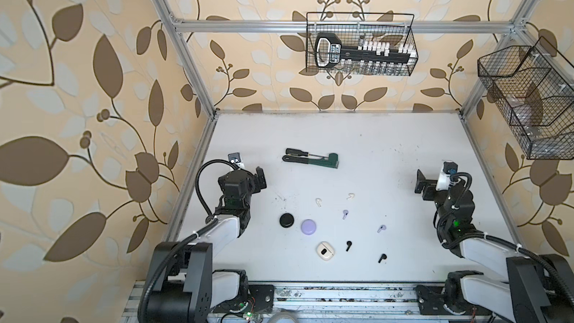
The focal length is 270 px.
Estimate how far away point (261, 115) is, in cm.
122.5
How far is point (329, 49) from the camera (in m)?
0.84
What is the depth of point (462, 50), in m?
1.01
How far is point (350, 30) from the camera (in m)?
0.93
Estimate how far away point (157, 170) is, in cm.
89.4
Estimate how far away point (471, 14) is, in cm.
91.0
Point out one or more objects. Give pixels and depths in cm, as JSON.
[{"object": "socket set rail in basket", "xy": [368, 55], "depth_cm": 84.6}, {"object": "grey tape roll", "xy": [288, 315], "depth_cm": 69.0}]
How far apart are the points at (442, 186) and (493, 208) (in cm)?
31.7
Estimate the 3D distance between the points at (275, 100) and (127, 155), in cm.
62.0
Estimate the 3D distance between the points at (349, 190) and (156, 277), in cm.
68.5
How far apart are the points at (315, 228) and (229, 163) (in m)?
0.35
